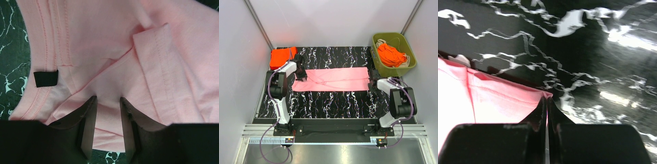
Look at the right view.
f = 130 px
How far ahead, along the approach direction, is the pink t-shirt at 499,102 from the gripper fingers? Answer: ~8 mm
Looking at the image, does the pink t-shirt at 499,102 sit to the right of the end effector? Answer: no
